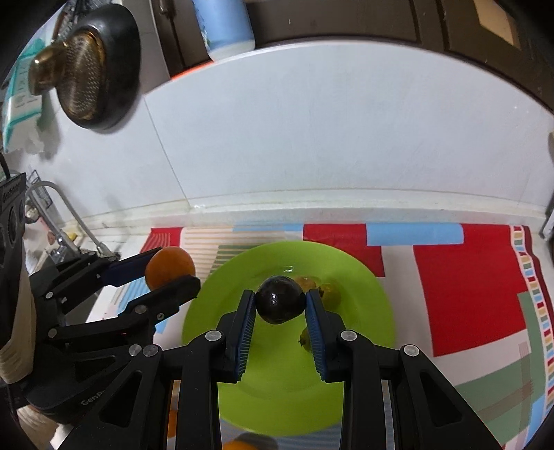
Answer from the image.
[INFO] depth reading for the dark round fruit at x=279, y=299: 11.2cm
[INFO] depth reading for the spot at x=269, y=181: 27.6cm
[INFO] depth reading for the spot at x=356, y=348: 6.8cm
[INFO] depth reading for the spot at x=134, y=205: 35.7cm
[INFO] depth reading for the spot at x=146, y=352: 6.2cm
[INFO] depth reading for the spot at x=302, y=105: 19.6cm
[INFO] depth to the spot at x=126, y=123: 22.6cm
